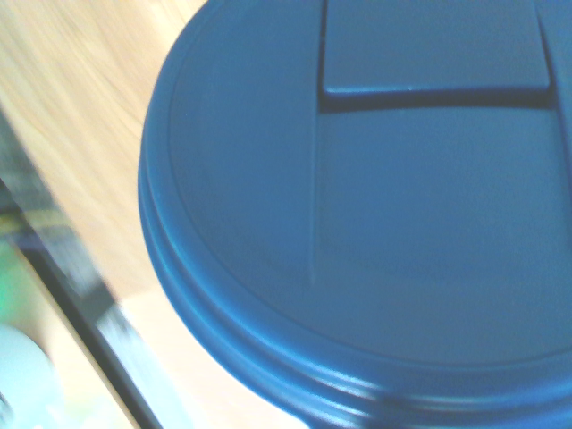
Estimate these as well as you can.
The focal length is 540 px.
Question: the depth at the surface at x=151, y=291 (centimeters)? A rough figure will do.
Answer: 48 centimeters or so.

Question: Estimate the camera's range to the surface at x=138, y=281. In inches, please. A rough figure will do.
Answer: About 19 inches from the camera.

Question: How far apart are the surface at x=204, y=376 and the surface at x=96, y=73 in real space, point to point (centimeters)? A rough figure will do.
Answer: About 28 centimeters apart.

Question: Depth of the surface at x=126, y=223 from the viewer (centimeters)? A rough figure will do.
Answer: Roughly 46 centimeters.

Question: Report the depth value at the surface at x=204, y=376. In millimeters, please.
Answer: About 501 millimeters from the camera.

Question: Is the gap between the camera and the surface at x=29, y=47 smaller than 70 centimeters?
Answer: Yes.

